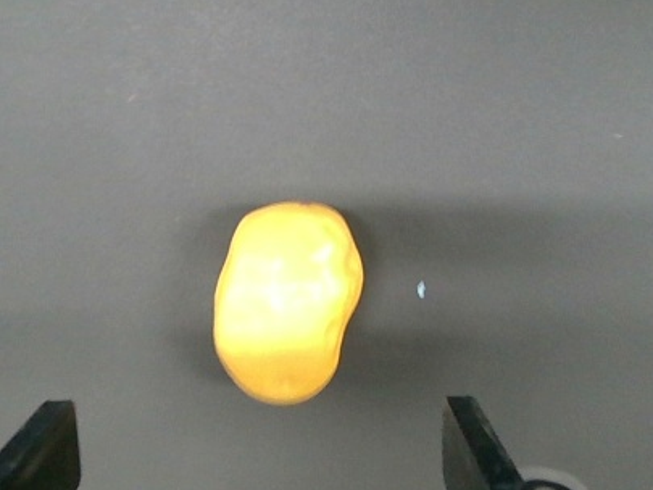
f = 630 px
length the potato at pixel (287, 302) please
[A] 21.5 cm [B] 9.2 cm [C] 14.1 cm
B
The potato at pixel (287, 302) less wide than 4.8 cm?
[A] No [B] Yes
A
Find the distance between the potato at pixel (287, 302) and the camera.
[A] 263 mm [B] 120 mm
A
